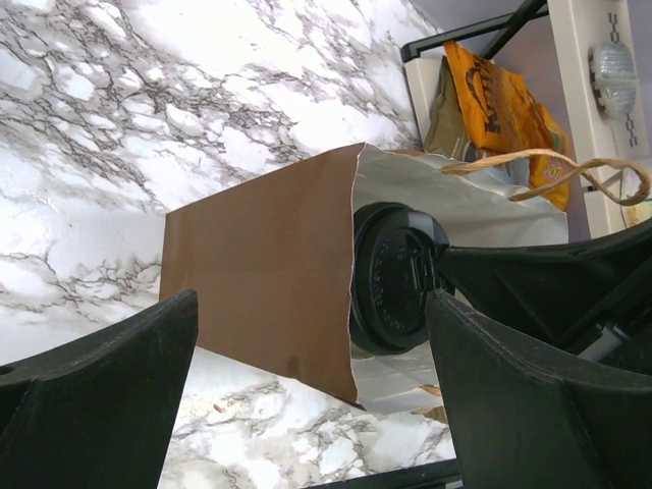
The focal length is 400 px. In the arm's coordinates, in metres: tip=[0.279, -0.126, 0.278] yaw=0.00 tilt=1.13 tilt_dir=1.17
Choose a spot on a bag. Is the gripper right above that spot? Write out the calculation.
Bag: at (263, 249)
Spot straight below the gripper: (132, 297)
Offset right in the picture: about 0.018 m
Offset up in the picture: about 0.027 m
Picture right, in the arm's axes = (cos(yaw), sin(yaw)) = (cos(0.00), sin(0.00)) = (1.000, 0.000)
Picture up, in the arm's axes = (-sin(yaw), cos(yaw)) = (0.000, 1.000)
Move = offset right * picture right + offset up * picture up = 0.018 * (1.000, 0.000) + 0.027 * (0.000, 1.000) = (0.018, 0.027) m
Goal = tip + move = (0.279, -0.126) + (0.018, 0.027) = (0.297, -0.099) m
Distance to move = sqrt(0.018^2 + 0.027^2) = 0.032 m
Lined up (within 0.02 m)? 0.032 >= 0.02, so no
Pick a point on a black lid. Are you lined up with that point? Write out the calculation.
Black lid: at (399, 239)
Spot straight below the gripper: (132, 297)
Offset right in the picture: about 0.079 m
Offset up in the picture: about 0.032 m
Picture right, in the arm's axes = (cos(yaw), sin(yaw)) = (cos(0.00), sin(0.00)) = (1.000, 0.000)
Picture up, in the arm's axes = (-sin(yaw), cos(yaw)) = (0.000, 1.000)
Move = offset right * picture right + offset up * picture up = 0.079 * (1.000, 0.000) + 0.032 * (0.000, 1.000) = (0.079, 0.032) m
Goal = tip + move = (0.279, -0.126) + (0.079, 0.032) = (0.358, -0.094) m
Distance to move = sqrt(0.079^2 + 0.032^2) = 0.085 m
Lined up (within 0.02 m)? 0.085 >= 0.02, so no
